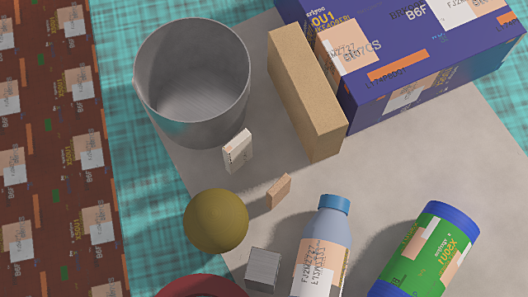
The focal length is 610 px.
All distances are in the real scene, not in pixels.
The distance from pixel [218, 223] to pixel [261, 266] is 2 inches.
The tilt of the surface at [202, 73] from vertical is 90°.
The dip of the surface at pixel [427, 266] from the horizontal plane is 1°.
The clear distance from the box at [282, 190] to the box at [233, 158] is 2 inches.
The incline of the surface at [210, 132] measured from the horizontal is 86°.
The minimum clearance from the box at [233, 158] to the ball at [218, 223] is 1 inch.
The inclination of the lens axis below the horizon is 70°.
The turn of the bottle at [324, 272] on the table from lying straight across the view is 76°.
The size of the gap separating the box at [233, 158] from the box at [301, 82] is 2 inches.
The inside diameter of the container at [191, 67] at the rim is 4 inches.
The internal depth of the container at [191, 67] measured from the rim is 3 inches.
